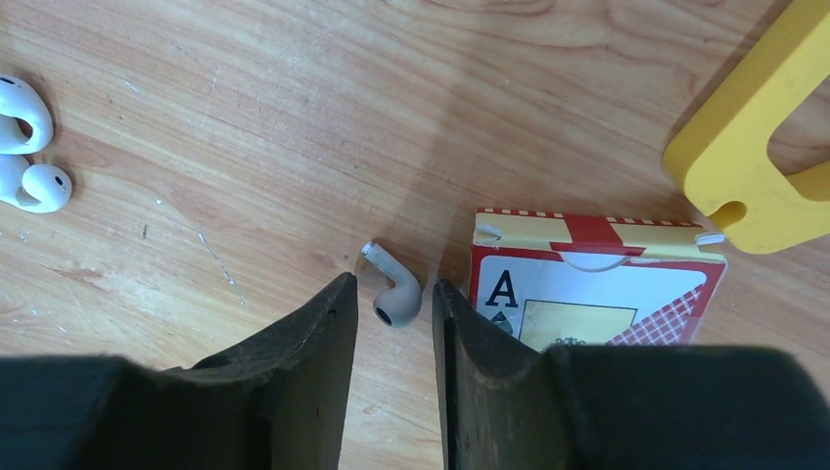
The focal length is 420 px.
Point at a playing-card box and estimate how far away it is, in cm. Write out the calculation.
Pixel: (586, 279)
Edge pixels: (471, 275), (713, 293)
Size in pixels = sqrt((713 - 471)**2 + (293 - 275)**2) = 243 px
Actual size ~ 6.5 cm
Depth = focal length * actual size / size in pixels = 420 * 6.5 / 243 = 11.2 cm
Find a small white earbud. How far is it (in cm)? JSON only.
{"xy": [395, 304], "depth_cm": 14.9}
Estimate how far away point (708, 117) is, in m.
0.102
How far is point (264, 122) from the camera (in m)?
0.129
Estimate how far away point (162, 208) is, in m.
0.153
